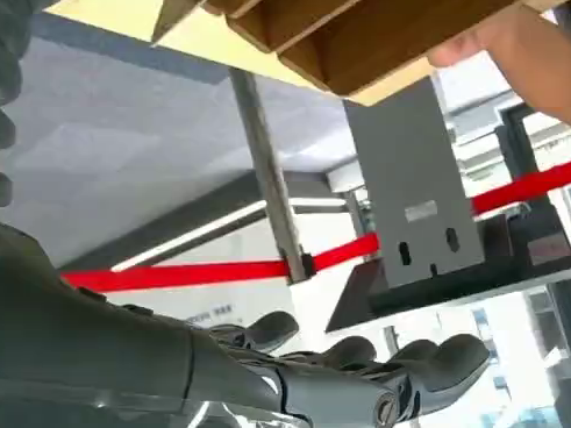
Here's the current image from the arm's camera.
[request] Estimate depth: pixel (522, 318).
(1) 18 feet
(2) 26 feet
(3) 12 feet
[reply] (3)
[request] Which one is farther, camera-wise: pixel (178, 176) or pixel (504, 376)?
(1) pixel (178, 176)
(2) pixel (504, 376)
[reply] (2)
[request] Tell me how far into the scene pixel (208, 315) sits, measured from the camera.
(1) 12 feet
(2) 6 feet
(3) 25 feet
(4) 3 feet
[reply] (1)
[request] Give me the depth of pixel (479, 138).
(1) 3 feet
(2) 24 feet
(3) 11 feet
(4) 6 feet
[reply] (3)
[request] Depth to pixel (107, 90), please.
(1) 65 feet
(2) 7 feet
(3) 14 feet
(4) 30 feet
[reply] (2)
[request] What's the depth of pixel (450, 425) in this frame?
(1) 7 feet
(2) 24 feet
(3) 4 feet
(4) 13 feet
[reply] (4)
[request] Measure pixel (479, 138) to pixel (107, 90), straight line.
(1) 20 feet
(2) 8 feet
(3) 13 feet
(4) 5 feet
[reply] (2)
